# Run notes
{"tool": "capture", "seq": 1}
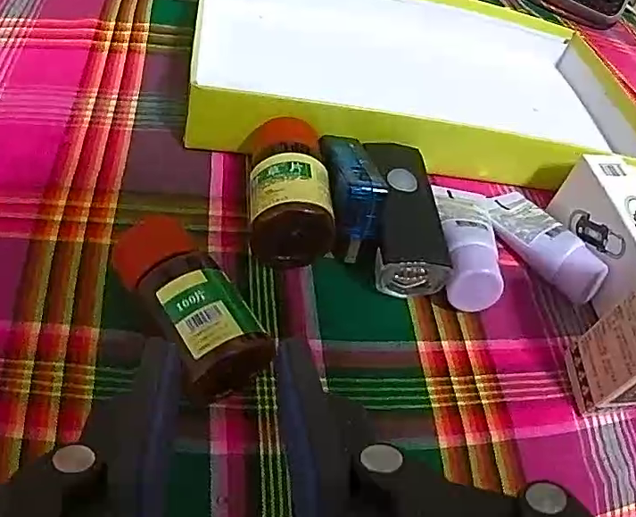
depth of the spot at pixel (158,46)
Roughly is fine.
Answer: Approximately 28 centimeters
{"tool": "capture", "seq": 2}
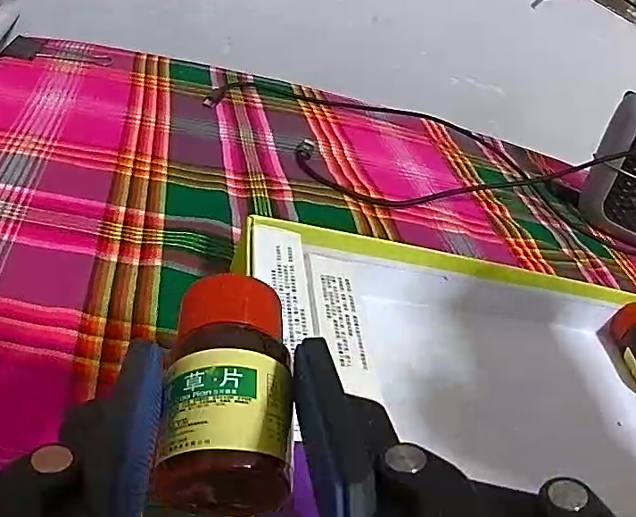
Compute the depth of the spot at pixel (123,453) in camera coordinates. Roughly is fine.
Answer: Approximately 8 centimeters
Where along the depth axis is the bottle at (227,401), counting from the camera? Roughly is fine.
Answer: Approximately 11 centimeters
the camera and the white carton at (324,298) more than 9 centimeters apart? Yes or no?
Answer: Yes
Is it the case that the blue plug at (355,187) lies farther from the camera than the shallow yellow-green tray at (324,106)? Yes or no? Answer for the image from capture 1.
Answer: No
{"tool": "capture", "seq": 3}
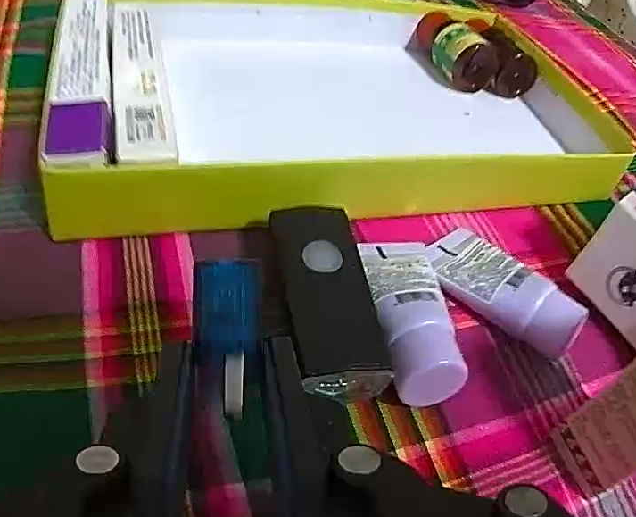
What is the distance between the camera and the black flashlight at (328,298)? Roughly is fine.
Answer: Approximately 17 centimeters
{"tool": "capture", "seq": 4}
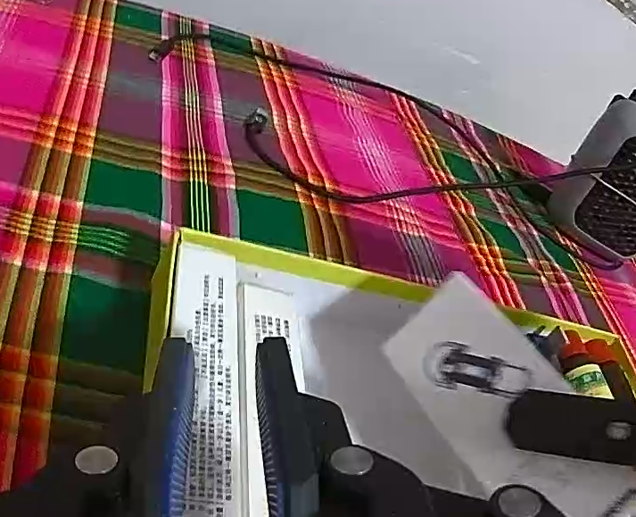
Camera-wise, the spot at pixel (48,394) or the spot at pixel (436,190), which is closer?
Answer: The spot at pixel (48,394)
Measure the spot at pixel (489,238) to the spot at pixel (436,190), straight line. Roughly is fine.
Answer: Approximately 5 centimeters
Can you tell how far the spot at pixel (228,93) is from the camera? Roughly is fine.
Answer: Approximately 35 centimeters
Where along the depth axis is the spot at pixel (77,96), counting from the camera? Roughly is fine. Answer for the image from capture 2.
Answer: Approximately 35 centimeters
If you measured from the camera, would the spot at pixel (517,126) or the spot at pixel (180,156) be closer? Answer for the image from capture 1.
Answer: The spot at pixel (180,156)
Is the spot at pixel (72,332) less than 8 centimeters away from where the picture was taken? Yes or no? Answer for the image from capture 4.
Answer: No
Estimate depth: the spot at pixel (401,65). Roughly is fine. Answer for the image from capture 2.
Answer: Approximately 67 centimeters
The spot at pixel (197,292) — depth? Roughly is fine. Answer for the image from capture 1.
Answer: Approximately 16 centimeters
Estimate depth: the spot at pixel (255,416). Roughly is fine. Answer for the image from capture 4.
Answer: Approximately 16 centimeters
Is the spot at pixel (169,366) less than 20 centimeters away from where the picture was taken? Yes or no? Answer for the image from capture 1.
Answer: Yes
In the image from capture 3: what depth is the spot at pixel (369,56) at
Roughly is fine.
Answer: Approximately 31 centimeters
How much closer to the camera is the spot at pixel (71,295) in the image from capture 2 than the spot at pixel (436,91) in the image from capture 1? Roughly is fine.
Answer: 10 centimeters
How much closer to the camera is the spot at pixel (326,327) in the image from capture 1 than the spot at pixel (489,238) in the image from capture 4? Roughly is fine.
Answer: 18 centimeters
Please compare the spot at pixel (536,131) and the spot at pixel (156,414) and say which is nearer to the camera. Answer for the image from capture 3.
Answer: The spot at pixel (156,414)
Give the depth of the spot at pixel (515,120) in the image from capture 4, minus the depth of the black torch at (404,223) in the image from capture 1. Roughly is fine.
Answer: 57 centimeters
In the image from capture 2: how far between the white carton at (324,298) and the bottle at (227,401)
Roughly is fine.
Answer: Approximately 11 centimeters
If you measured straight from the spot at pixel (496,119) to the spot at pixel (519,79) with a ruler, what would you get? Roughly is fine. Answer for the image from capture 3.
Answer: Approximately 4 centimeters
